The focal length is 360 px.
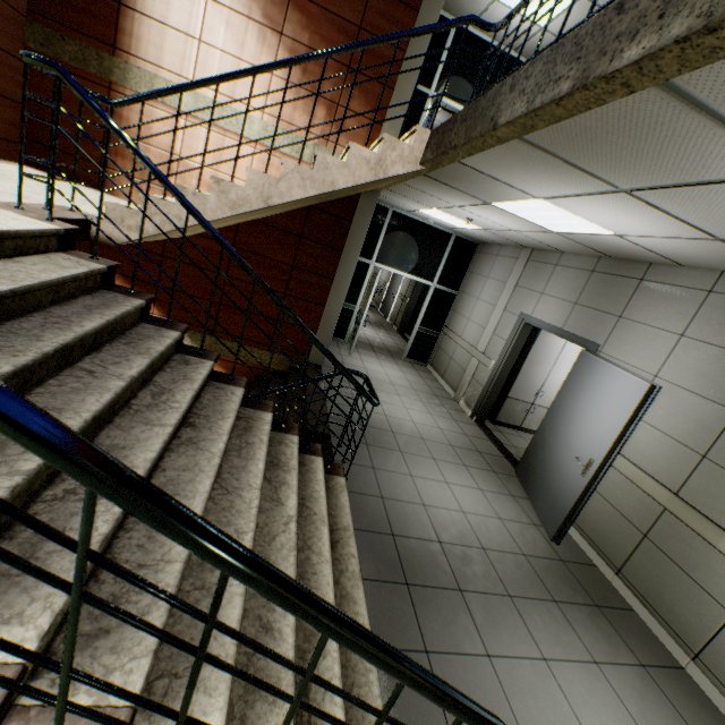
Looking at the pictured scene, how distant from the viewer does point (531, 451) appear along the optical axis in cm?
517

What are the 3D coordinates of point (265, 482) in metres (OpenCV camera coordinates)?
(-0.72, 0.89, 2.69)

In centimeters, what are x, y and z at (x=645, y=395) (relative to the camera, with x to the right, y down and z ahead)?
(277, 33, 355)

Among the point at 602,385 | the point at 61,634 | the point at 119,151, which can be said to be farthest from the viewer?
the point at 119,151

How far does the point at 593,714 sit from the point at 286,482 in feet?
8.62

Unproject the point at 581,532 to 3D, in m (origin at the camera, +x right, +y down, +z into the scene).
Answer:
(2.61, 2.03, 4.31)

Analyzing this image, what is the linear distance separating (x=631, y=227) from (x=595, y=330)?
6.28 ft

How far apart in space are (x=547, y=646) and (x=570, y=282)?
15.4 feet

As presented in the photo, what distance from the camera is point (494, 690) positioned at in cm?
238

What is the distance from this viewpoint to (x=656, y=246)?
360 cm

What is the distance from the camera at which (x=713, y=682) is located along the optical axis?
2.93 m

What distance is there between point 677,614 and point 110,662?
173 inches

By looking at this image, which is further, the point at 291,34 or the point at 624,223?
the point at 291,34

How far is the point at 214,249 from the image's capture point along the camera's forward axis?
595cm

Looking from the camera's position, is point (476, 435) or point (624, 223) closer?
point (624, 223)

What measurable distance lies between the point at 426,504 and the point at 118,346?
10.8ft

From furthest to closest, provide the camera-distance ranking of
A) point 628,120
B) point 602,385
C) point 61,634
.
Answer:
point 602,385
point 628,120
point 61,634

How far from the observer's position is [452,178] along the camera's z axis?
12.7 ft

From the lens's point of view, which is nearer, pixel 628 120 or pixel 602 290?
pixel 628 120

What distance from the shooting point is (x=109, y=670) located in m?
1.15

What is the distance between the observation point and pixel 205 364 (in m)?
2.94

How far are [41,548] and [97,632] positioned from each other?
0.34m

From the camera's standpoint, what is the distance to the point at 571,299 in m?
5.43
